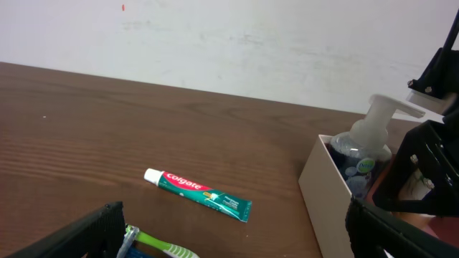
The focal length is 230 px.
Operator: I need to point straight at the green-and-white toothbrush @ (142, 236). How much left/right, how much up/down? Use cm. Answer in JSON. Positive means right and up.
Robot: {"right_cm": -9.2, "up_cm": -13.4}
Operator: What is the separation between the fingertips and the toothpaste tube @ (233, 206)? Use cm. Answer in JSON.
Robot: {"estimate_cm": 20.8}
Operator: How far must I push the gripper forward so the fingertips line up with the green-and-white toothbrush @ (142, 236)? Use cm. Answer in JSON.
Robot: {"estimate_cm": 9.6}
